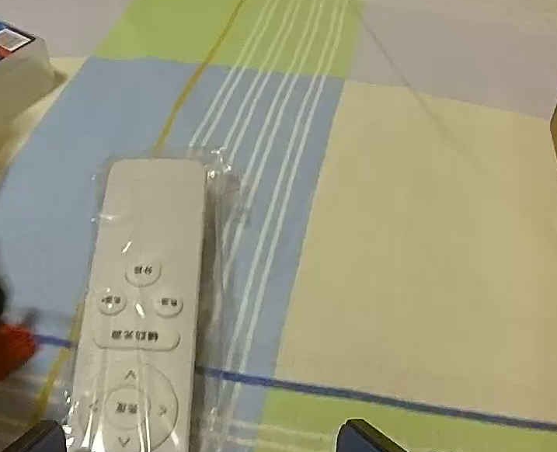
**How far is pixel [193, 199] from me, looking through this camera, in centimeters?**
It's about 21.6 centimeters away.

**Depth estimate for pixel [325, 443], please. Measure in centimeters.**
Close to 17.5 centimeters.

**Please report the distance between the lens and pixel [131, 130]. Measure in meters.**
Roughly 0.270 meters from the viewpoint.

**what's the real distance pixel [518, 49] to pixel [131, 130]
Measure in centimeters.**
roughly 23.9 centimeters

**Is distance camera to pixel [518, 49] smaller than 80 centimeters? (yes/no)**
Yes

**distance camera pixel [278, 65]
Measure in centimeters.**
About 30.5 centimeters.

